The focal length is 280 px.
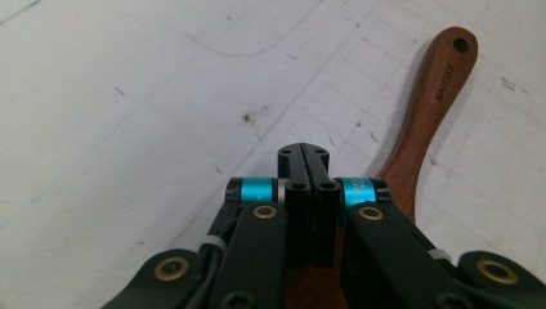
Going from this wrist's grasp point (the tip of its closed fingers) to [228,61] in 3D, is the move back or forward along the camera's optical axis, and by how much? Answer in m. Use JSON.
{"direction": "forward", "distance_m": 0.022}

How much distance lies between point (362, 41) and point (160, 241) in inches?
5.44

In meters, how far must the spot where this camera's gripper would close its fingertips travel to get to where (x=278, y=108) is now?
0.033

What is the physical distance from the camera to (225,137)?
0.398 ft

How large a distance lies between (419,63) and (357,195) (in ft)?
0.369

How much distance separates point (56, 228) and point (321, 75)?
0.421 feet

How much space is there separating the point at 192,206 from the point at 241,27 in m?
0.093

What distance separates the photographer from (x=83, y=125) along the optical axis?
0.115m

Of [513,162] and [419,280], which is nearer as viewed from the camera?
[419,280]

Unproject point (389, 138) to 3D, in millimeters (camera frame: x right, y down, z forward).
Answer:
(55, -7, 132)

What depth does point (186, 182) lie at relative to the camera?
0.112 metres

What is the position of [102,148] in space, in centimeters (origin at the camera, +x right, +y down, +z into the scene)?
(-6.9, -0.2, 11.3)

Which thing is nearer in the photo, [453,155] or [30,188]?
[30,188]

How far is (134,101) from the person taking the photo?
0.122 m

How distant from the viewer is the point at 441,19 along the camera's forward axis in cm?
16.5

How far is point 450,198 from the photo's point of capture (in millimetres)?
125

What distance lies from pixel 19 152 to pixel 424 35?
203 millimetres

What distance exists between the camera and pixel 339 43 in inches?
5.83

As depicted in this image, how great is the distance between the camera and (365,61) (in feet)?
0.480

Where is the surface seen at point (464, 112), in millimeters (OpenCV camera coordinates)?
(99, -21, 143)

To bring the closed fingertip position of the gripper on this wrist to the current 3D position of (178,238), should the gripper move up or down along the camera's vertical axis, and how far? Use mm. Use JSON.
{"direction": "down", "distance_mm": 24}

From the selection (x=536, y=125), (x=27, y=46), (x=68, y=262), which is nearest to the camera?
(x=68, y=262)

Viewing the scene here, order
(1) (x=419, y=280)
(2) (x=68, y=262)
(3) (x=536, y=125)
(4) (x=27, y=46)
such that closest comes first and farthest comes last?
(1) (x=419, y=280) < (2) (x=68, y=262) < (4) (x=27, y=46) < (3) (x=536, y=125)

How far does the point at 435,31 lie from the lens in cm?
16.1

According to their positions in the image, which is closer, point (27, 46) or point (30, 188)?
point (30, 188)

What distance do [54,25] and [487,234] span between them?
0.218 metres

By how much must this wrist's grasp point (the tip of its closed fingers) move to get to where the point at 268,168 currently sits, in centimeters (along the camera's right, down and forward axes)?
(-1.1, -0.2, 0.5)
